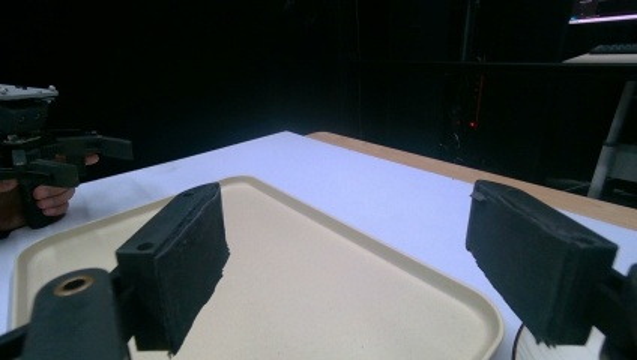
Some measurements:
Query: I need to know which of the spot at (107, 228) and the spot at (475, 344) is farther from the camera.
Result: the spot at (107, 228)
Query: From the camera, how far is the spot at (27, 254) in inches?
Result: 13.0 inches
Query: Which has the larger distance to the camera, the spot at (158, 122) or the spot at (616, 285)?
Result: the spot at (158, 122)
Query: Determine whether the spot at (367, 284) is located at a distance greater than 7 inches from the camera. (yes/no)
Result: yes
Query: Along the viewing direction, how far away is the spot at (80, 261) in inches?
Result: 12.7 inches
